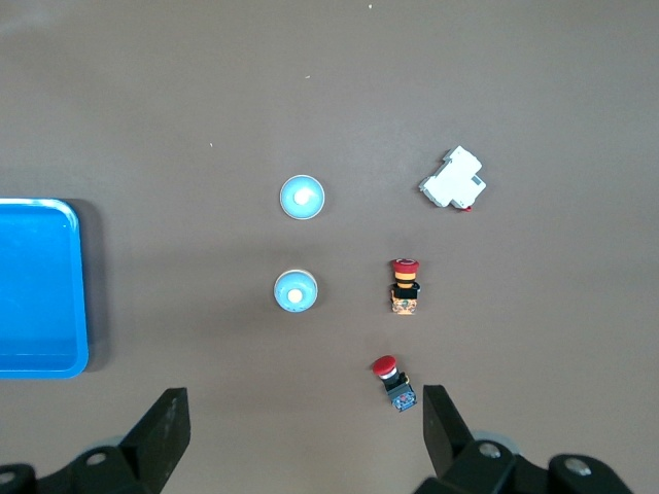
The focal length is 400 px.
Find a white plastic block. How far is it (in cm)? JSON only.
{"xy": [456, 185], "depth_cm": 54.8}
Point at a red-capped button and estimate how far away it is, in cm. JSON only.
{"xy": [385, 364], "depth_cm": 59.5}
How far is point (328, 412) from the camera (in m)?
0.624
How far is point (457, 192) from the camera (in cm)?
55.0
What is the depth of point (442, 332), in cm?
60.9
